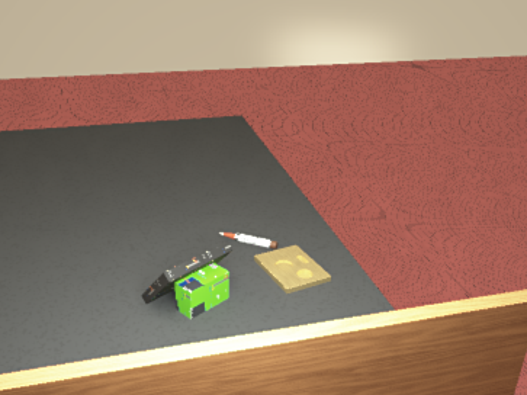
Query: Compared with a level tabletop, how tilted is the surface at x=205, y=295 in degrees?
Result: ~90 deg
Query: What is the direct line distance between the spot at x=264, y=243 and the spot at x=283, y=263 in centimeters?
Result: ~7.0 cm
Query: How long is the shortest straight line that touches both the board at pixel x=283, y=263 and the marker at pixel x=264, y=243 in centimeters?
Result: ~1.2 cm
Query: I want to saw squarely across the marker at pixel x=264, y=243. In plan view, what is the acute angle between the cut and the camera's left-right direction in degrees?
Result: ~70 deg
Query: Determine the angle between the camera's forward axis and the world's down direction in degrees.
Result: ~64 deg
